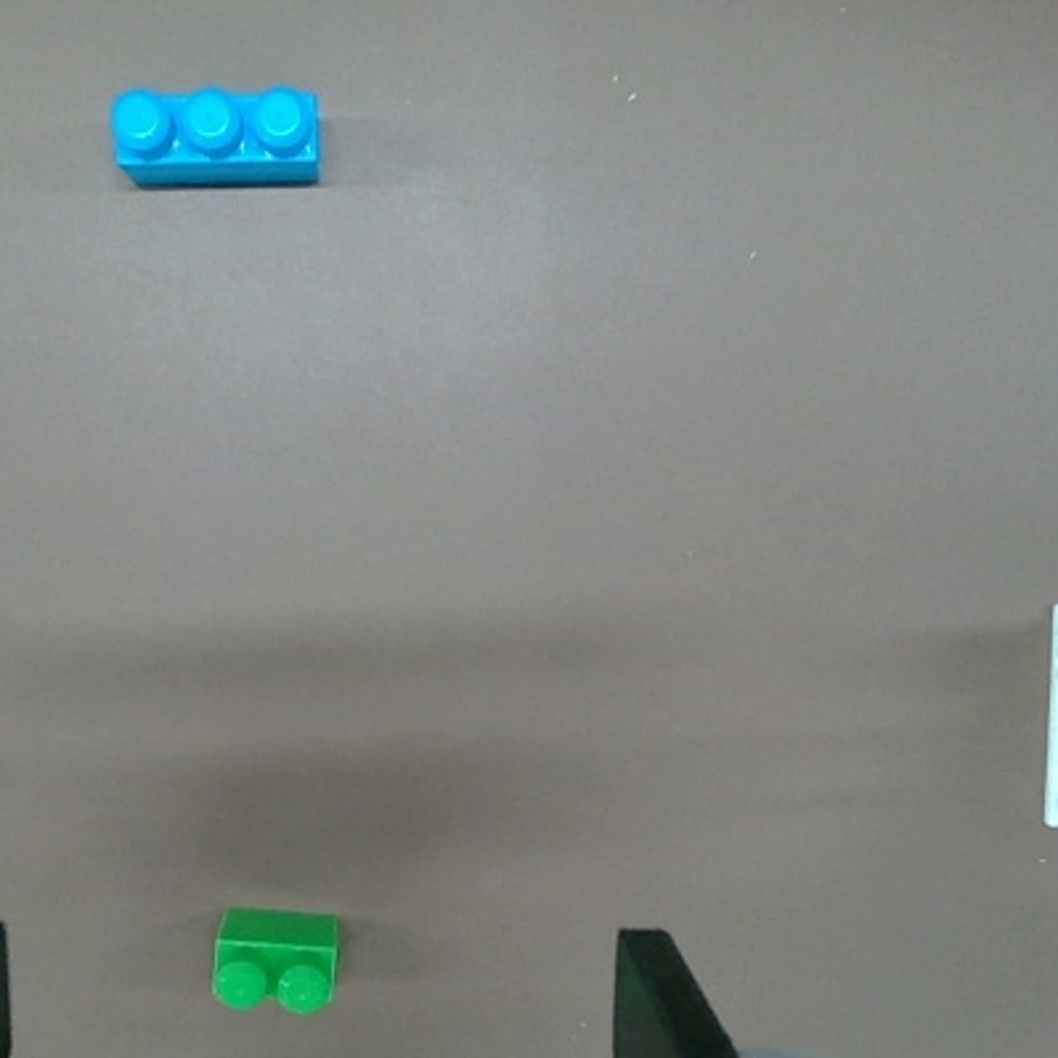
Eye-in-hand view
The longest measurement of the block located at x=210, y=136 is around 9.1cm.
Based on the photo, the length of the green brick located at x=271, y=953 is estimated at 6.3cm.
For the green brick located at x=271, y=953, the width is 4.3cm.
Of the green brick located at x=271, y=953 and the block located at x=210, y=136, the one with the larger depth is the green brick.
